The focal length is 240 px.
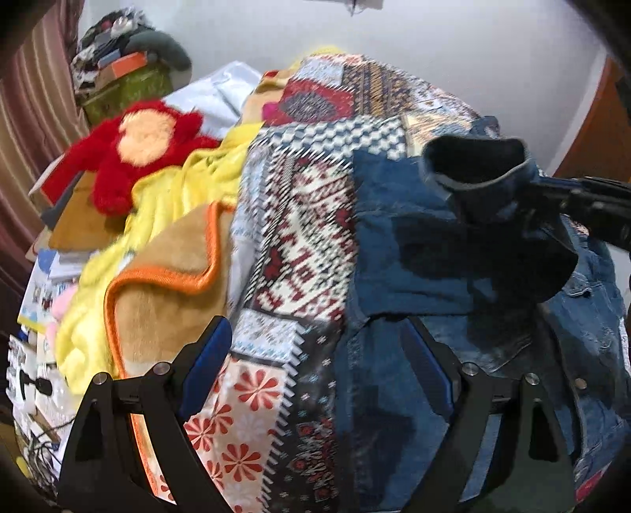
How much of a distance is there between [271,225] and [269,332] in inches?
4.42

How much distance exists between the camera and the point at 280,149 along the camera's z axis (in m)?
0.31

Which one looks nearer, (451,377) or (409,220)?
(451,377)

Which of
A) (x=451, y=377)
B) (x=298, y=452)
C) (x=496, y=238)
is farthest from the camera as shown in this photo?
(x=496, y=238)

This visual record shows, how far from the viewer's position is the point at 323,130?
332 mm

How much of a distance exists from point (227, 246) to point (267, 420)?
162 millimetres

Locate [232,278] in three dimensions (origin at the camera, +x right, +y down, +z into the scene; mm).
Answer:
(-75, 21, 211)

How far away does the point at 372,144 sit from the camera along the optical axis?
0.33 metres

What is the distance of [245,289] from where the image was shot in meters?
0.22

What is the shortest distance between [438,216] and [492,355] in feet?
0.51

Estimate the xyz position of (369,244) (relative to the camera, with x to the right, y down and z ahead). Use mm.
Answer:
(53, -11, 231)

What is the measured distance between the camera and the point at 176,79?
3.489ft

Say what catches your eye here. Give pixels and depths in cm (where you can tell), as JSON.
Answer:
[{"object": "white pillow", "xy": [213, 95], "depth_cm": 57.1}, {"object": "striped curtain", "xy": [36, 99]}, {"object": "yellow blanket", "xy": [166, 197], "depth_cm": 20.2}, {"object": "red plush toy", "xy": [142, 158], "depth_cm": 30.2}, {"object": "white wall", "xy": [454, 51]}]

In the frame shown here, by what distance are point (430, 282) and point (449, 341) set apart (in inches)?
2.29

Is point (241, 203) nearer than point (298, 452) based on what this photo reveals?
No

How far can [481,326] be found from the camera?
0.17 meters

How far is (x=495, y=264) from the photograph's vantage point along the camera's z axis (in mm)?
203

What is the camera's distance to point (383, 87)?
1.538ft
